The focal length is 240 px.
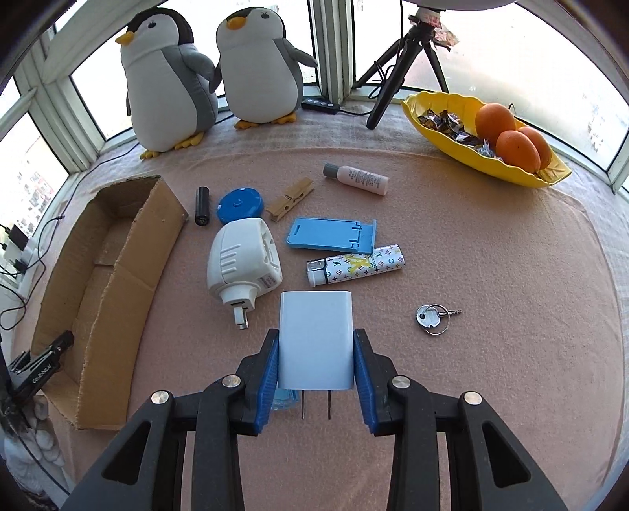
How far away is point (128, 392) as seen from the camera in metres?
0.159

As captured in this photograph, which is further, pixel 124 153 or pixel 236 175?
pixel 124 153

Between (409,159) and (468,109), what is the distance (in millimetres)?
201

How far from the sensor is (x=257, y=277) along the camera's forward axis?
16.7 cm

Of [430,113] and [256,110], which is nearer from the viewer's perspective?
[430,113]

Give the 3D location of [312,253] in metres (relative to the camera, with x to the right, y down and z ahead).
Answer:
(-0.003, -0.017, 0.217)

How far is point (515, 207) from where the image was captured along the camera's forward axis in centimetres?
22.6

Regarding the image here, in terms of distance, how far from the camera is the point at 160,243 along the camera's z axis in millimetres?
209

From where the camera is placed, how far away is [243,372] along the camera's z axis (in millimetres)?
82

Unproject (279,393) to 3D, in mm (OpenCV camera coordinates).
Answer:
(-25, 84, 154)

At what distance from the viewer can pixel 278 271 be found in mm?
198

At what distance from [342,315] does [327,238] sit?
11.1 cm

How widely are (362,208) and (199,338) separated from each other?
0.198 m

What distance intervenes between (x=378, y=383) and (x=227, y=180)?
0.288m

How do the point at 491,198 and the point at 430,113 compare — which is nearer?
the point at 491,198

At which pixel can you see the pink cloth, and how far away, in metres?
(511,295), 0.179 metres

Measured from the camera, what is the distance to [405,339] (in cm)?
17.5

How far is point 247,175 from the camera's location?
27.8cm
